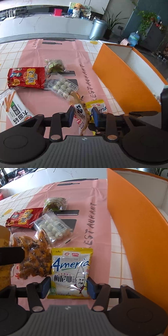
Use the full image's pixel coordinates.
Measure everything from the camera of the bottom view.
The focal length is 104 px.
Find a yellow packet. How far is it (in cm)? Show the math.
Location: (71, 271)
Edges: (68, 297), (72, 247)
Apparent span = sqrt((72 - 68)^2 + (297 - 247)^2) = 50 px
Physical span: about 7.1 cm
Depth = focal length * physical span / apparent span = 104 * 7.1 / 50 = 14.8 cm
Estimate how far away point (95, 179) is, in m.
0.365
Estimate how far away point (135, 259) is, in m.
0.137
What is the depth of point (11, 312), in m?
0.048
